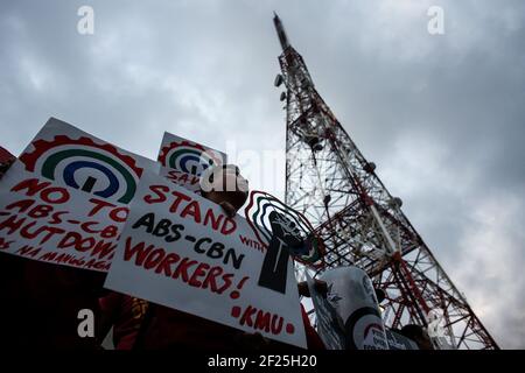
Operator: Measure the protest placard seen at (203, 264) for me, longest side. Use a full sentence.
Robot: Physically, the protest placard seen at (203, 264) is about 26 inches in length.
